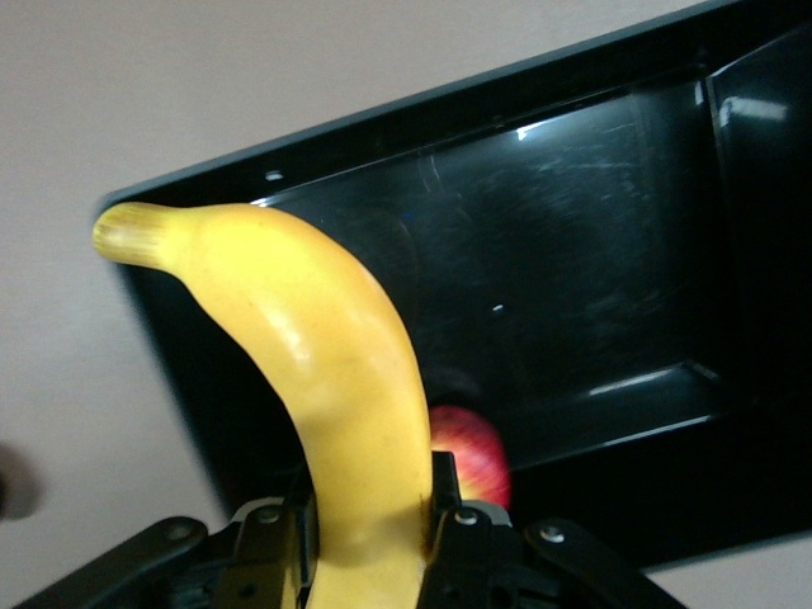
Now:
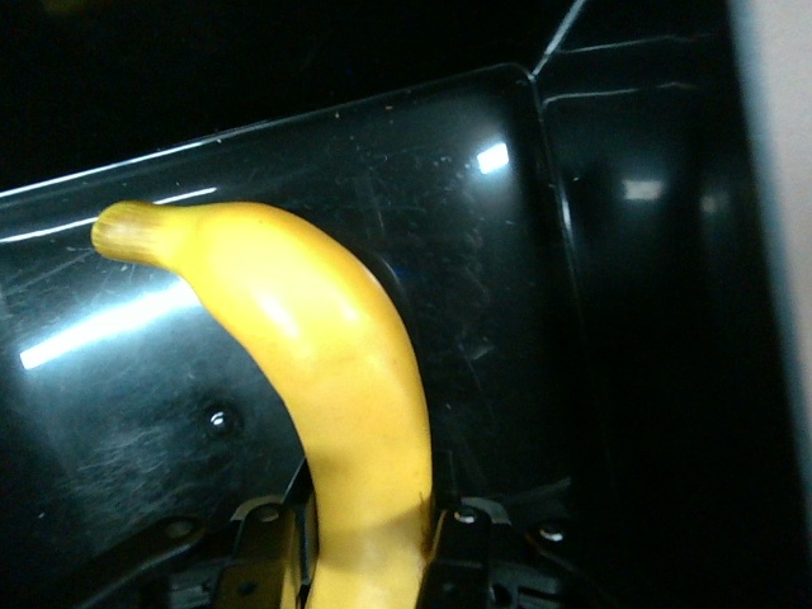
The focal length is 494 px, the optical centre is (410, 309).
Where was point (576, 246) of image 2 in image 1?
[728, 188]
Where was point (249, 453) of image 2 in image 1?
[513, 331]
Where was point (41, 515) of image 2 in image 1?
hidden
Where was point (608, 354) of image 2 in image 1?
[749, 255]
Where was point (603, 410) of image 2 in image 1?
[740, 292]
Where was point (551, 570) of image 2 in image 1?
on the gripper
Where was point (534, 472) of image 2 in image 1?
[694, 334]
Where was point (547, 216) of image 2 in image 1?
[710, 169]
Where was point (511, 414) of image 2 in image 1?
[681, 298]
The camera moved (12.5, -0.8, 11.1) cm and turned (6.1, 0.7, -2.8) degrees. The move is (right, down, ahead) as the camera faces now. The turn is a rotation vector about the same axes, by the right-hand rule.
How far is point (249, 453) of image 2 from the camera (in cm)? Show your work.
Same point in image 1: (513, 331)
Lens distortion: small
Corrected for the turn = (513, 331) rotated by (-6.1, -0.7, 2.8) degrees = (505, 389)
Shift in x = 505 - 249 = 256 px
Pixels from centre = 505 - 410 = 95 px
Depth = (focal length × move right - pixels from centre × move ahead) / shift = (494 × 12.5 - 95 × 11.1) / 256 = (6175 - 1054.5) / 256 = 5120.5 / 256 = 20.0 cm
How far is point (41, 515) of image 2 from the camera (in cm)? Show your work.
Same point in image 1: hidden, so can't triangulate
Estimated depth ≈ 20.2 cm
